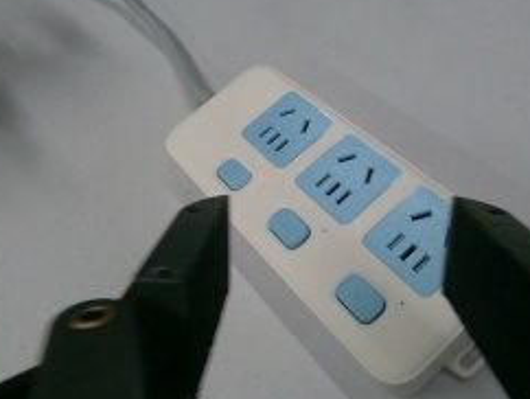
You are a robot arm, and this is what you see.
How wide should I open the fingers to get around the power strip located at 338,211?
Just about 6.8 centimetres.
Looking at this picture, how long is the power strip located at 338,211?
About 17.4 centimetres.
